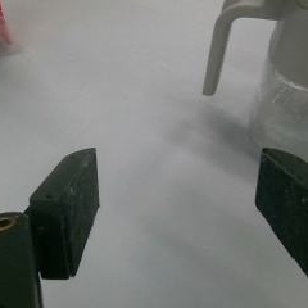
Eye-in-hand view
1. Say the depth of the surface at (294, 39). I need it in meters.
0.128 meters.
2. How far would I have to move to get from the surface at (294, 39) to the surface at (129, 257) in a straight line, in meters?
0.145 meters.
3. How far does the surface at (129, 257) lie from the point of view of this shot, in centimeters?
16.6 centimeters.
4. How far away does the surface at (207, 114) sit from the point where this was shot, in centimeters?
22.1 centimeters.
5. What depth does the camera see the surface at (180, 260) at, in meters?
0.161 meters.
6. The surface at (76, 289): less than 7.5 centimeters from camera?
No.
